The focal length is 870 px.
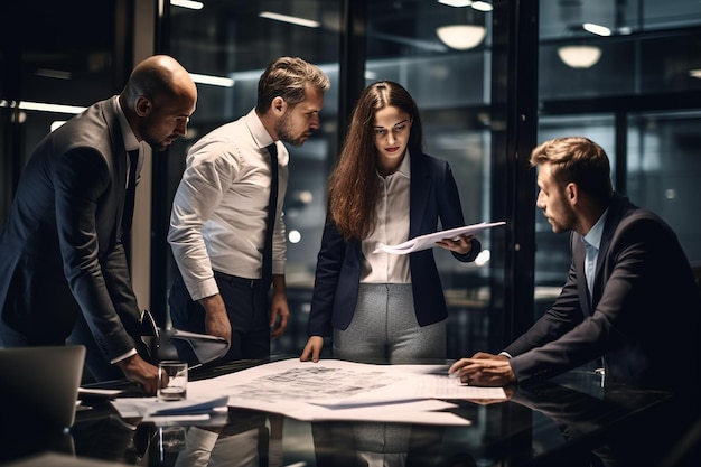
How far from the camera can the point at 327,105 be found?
6.00 m

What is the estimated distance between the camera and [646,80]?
4.25m

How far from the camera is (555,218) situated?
2.46 metres

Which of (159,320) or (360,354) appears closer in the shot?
(360,354)

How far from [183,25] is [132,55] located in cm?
45

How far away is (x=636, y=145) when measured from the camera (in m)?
4.25

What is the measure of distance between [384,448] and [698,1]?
131 inches

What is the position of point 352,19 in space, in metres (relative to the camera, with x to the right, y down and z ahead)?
(0.01, -1.15, 4.68)

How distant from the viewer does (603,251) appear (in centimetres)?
231

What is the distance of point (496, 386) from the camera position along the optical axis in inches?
81.8

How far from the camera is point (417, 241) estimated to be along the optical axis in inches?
92.9

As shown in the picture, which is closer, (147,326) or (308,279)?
(147,326)

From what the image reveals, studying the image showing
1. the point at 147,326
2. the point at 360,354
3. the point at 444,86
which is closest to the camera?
the point at 147,326

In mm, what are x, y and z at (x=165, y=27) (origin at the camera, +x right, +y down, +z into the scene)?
(-971, -1079, 4551)

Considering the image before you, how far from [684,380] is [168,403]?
1.28 m

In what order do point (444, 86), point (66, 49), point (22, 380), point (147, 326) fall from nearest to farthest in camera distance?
point (22, 380) → point (147, 326) → point (66, 49) → point (444, 86)

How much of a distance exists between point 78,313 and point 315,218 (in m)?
3.76

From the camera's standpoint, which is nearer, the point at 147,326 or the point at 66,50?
the point at 147,326

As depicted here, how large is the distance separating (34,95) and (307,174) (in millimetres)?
2636

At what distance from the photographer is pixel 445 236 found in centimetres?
235

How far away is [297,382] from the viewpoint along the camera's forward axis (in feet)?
6.77

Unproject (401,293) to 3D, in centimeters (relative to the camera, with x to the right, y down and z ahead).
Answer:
(17, 20, 281)

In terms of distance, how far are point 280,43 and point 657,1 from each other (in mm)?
2571
